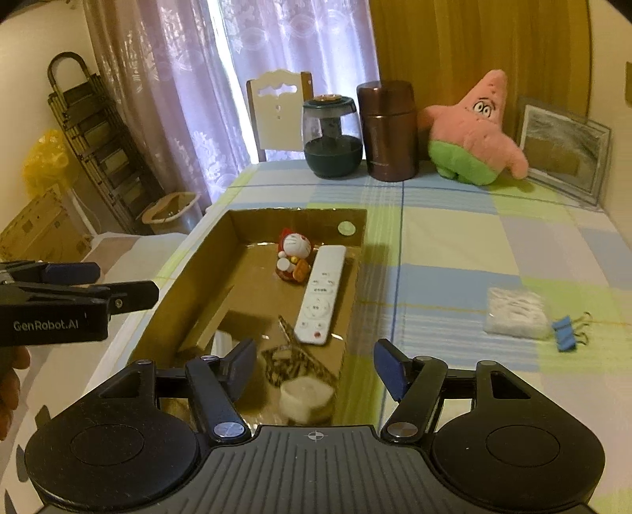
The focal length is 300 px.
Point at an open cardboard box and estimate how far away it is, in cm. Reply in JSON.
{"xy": [189, 276], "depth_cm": 35.5}
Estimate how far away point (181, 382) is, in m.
0.08
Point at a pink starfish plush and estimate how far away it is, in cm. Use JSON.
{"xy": [476, 130], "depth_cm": 42.0}
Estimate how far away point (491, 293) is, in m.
0.29
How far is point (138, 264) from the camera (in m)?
0.97
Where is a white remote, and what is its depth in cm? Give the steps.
Location: (320, 294)
Endpoints: (305, 289), (336, 297)
Span in the image = sqrt((336 - 305)^2 + (297 - 289)^2) = 32 px
Actual span: about 3.9 cm
Depth = focal length * actual span / span in the image = 300 * 3.9 / 32 = 36.6 cm
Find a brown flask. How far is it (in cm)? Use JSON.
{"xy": [389, 130], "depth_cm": 49.0}
